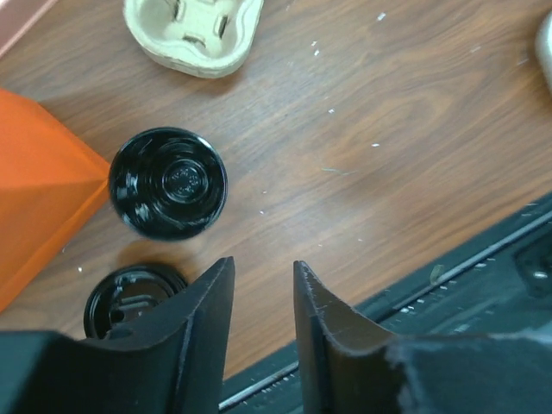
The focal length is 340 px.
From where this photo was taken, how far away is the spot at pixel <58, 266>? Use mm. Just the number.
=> 352
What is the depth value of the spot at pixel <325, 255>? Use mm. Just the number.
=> 395
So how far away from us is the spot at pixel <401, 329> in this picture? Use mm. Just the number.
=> 420
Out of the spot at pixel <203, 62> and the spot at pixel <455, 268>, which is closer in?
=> spot at pixel <203, 62>
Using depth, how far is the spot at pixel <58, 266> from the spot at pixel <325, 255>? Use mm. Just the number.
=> 291
